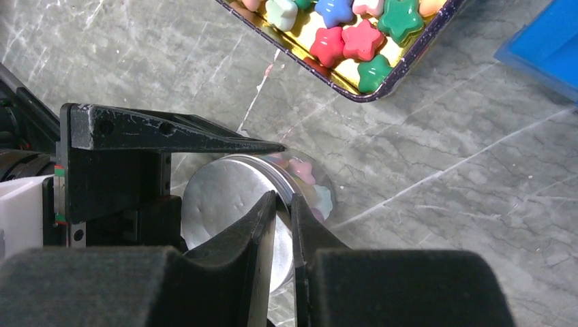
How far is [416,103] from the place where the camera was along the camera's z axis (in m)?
0.180

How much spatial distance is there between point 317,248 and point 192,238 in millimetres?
129

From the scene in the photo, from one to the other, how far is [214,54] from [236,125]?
2.28 inches

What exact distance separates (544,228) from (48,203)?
0.267m

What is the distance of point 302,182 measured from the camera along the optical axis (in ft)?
0.587

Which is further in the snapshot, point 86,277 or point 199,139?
point 199,139

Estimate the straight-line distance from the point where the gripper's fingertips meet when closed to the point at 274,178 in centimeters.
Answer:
1.3

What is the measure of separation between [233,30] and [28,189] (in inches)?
6.31

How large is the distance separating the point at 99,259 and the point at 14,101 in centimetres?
45.6

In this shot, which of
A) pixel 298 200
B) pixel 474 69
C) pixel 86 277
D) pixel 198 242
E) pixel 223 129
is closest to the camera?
pixel 86 277

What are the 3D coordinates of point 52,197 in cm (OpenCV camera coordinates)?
(-12.3, 1.8, 14.9)

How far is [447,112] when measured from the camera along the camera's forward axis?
0.174 m

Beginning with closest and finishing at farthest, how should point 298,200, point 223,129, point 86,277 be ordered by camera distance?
point 86,277, point 298,200, point 223,129

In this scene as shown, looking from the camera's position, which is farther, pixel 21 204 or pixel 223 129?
pixel 223 129

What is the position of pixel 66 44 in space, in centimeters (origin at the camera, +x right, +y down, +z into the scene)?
(-23.8, -12.3, 30.5)

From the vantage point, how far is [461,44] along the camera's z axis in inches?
6.46

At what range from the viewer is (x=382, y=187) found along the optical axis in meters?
0.199

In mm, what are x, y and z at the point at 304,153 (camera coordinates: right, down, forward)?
(7, -6, 218)

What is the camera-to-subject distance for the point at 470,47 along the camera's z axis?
16.3 centimetres

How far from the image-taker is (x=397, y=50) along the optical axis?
0.560ft

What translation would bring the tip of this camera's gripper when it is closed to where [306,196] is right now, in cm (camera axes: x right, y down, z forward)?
(1.3, 0.1, 2.3)

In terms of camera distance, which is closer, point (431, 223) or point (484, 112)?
point (484, 112)

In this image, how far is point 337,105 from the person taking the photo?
200 millimetres

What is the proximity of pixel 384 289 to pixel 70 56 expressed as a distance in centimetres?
38.9

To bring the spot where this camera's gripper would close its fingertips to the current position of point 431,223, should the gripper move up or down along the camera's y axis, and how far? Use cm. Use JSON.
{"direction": "down", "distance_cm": 2.1}

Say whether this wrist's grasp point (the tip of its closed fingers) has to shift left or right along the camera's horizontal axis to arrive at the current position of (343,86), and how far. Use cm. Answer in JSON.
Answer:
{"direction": "right", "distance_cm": 3.0}

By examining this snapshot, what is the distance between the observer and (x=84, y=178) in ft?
0.497
